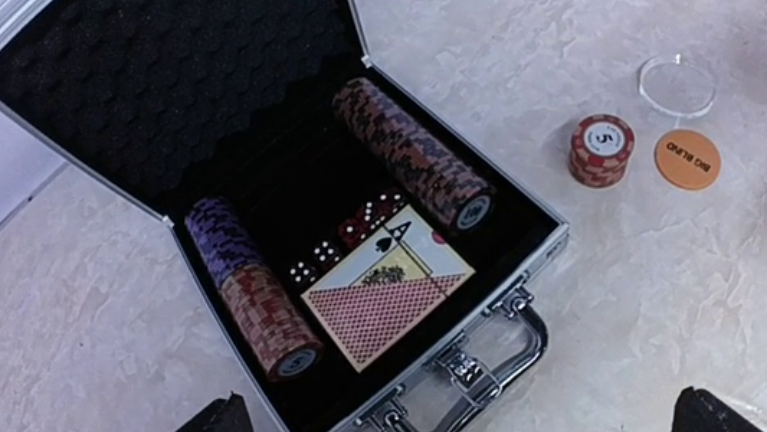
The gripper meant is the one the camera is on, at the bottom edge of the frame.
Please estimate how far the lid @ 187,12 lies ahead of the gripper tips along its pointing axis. 0.203 metres.
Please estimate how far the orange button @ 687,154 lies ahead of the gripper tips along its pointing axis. 0.244 metres.
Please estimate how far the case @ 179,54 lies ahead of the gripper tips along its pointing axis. 0.209 metres.
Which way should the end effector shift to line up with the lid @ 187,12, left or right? It's left for the lid @ 187,12.
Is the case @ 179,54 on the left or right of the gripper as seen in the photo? My answer: left.
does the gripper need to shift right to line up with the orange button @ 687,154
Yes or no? Yes.
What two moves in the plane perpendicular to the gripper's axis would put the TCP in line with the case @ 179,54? To center the case @ 179,54 on the tool axis, the gripper moves 0.162 metres to the left and 0.036 metres up.
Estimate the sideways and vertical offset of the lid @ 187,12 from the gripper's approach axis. To line the gripper up with the lid @ 187,12 in its own frame, it should move 0.150 metres to the left and 0.061 metres up.
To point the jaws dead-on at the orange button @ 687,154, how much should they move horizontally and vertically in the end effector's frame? Shift 0.165 metres to the right and 0.045 metres down.
